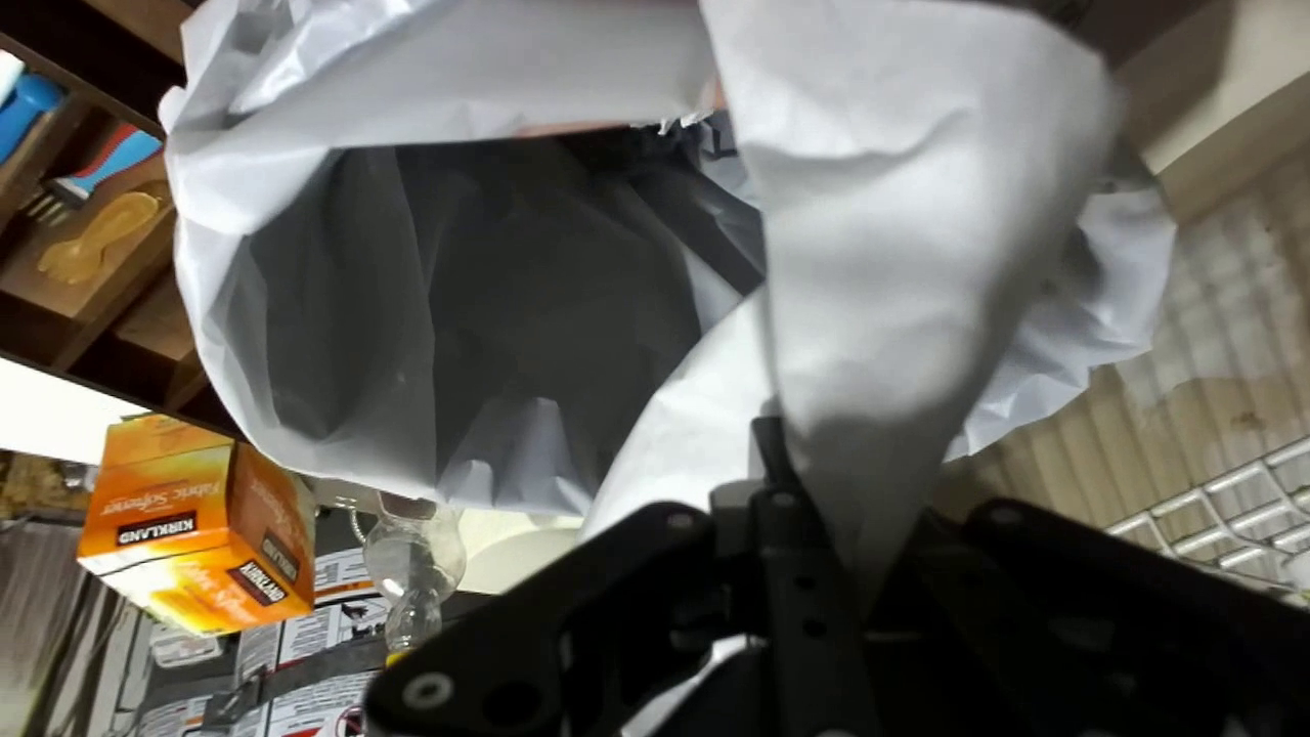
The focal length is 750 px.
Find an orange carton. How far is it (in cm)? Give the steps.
Location: (169, 512)
Edges: (92, 493), (314, 569)
Size in the image = sqrt((314 - 92)**2 + (569 - 493)**2) = 235 px
Physical size ~ 19.0 cm
Distance = focal length * physical size / size in the image = 750 * 19.0 / 235 = 60.6 cm
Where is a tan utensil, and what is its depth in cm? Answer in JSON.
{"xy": [106, 226], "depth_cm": 45.9}
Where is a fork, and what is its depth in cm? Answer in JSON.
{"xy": [122, 160], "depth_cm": 41.5}
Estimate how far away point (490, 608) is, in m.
0.099
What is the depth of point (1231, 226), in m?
0.646
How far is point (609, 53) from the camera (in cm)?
15.2
